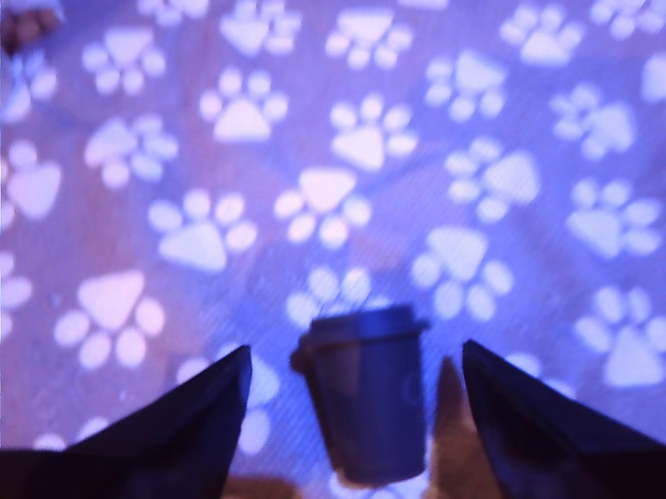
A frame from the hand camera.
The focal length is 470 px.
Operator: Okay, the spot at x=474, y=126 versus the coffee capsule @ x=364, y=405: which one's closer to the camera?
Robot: the coffee capsule @ x=364, y=405
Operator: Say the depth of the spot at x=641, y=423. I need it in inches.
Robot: 5.3 in
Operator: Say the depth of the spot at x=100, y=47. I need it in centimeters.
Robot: 18.8 cm
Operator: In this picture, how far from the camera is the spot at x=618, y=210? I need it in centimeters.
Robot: 16.2 cm
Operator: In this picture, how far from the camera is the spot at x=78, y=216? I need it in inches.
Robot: 6.2 in
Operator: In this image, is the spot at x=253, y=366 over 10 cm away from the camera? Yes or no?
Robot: yes
